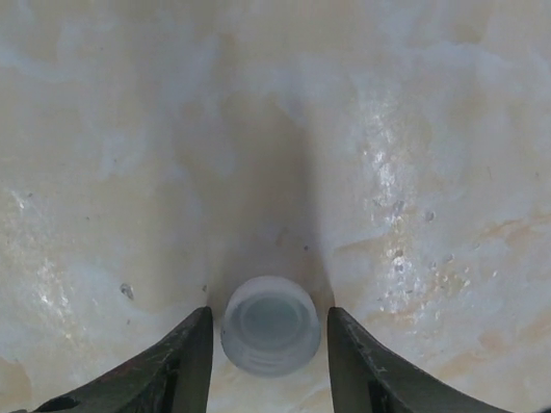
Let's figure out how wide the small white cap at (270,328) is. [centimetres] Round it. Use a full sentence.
Width-wise, the small white cap at (270,328) comes in at 3 centimetres.

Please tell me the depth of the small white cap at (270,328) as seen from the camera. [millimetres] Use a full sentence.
The estimated depth of the small white cap at (270,328) from the camera is 147 millimetres.

